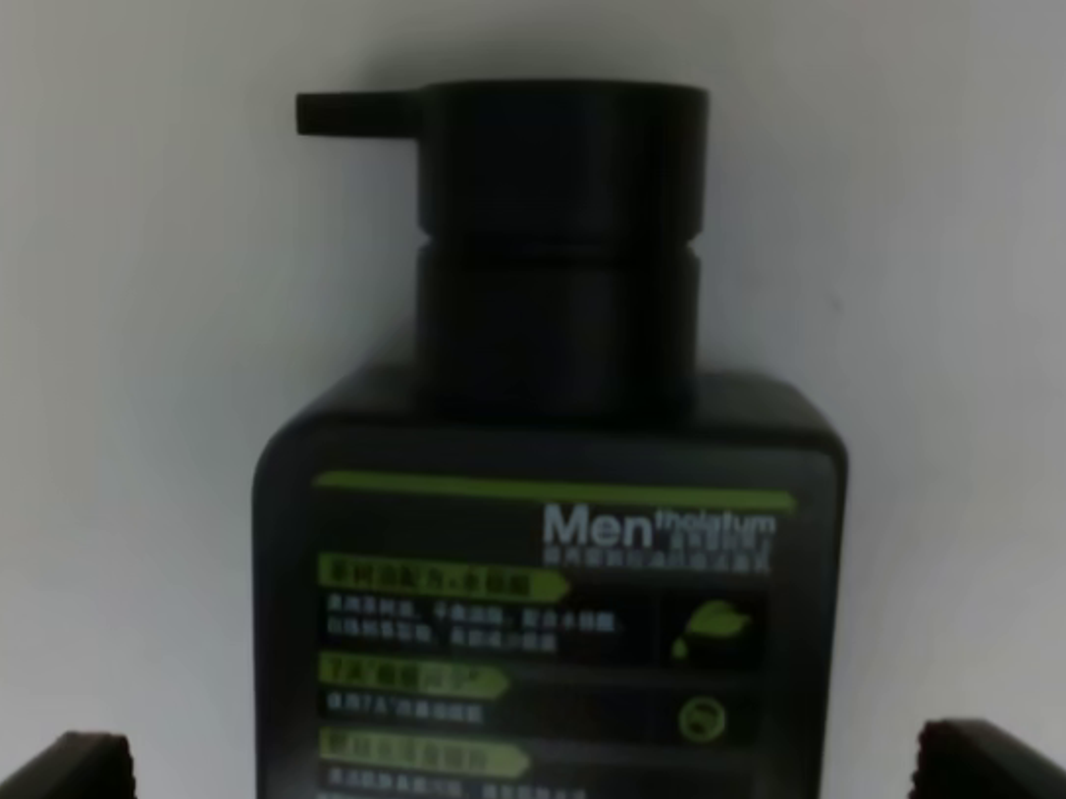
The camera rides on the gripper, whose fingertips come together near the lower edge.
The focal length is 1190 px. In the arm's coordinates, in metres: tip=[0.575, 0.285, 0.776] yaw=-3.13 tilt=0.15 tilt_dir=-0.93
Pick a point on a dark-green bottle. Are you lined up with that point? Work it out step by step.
Dark-green bottle: at (542, 648)
Where the gripper would land: (521, 738)
Gap right in the image ≈ 0.002 m
Gap up in the image ≈ 0.010 m
Image right, in the arm's axes = (cos(yaw), sin(yaw)) = (cos(-3.13), sin(-3.13)) = (-1.000, -0.012)
Image up, in the arm's axes = (-sin(yaw), cos(yaw)) = (0.012, -1.000)
Move = gap right * image right + gap up * image up = 0.002 * (-1.000, -0.012) + 0.010 * (0.012, -1.000) = (-0.002, -0.010) m
New position = tip + move = (0.575, 0.285) + (-0.002, -0.010) = (0.573, 0.275) m
Distance to move = sqrt((-0.002)^2 + (-0.010)^2) = 0.010 m
Lined up (within 0.02 m)? 0.010 < 0.02, so yes
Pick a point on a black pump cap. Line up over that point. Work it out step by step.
Black pump cap: at (558, 238)
Where the gripper would land: (521, 738)
Gap right in the image ≈ 0.004 m
Gap up in the image ≈ 0.053 m
Image right, in the arm's axes = (cos(yaw), sin(yaw)) = (cos(-3.13), sin(-3.13)) = (-1.000, -0.012)
Image up, in the arm's axes = (-sin(yaw), cos(yaw)) = (0.012, -1.000)
Move = gap right * image right + gap up * image up = 0.004 * (-1.000, -0.012) + 0.053 * (0.012, -1.000) = (-0.003, -0.053) m
New position = tip + move = (0.575, 0.285) + (-0.003, -0.053) = (0.572, 0.232) m
Distance to move = sqrt((-0.003)^2 + (-0.053)^2) = 0.053 m
Lined up to begin with (within 0.02 m)? 0.053 >= 0.02, so no
